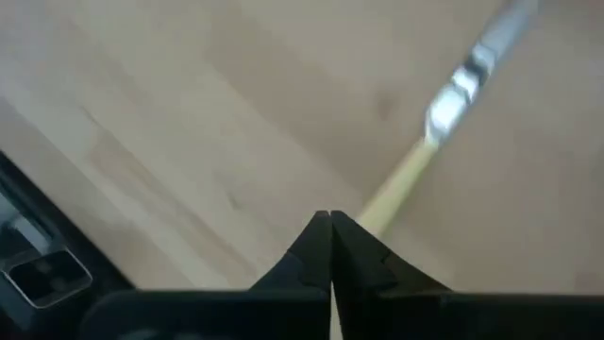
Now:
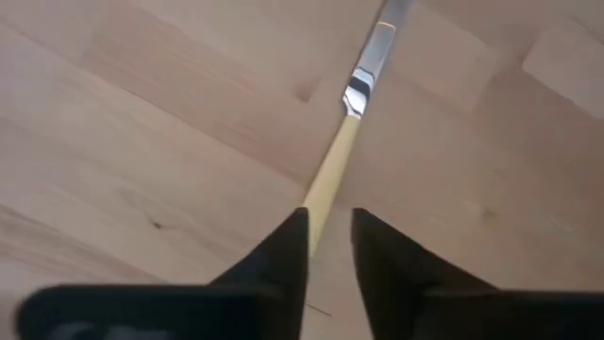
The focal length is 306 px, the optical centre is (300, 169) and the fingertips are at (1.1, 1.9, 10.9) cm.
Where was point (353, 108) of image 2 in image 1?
[432, 131]
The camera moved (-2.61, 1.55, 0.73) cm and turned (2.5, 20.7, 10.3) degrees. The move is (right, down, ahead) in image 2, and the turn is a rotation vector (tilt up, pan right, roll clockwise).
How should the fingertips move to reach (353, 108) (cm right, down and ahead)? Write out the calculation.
Match in image 1: (432, 131)
Lens distortion: small
Corrected for the turn = (432, 131) rotated by (-2.5, -20.7, -10.3) degrees = (307, 135)
Parallax in x = 307 - 353 = -46 px
Pixels from centre = 307 - 300 = 7 px
Depth = (focal length * move right - pixels from centre * move ahead) / parallax = (306 * (-2.61) - 7 * 0.73) / (-46) = (-798.66 - 5.11) / (-46) = -803.77 / (-46) = 17.5 cm
Right of the camera = (x - centre x) * depth / focal length = (353 - 300) * 17.5 / 306 = 3.0 cm
Down from the camera = (y - centre y) * depth / focal length = (108 - 169) * 17.5 / 306 = -3.5 cm
From the fingertips = (right, down, depth) - fingertips = (3.0, -3.5, 17.5) - (1.1, 1.9, 10.9) = (1.9, -5.4, 6.6) cm
Between the fingers? no
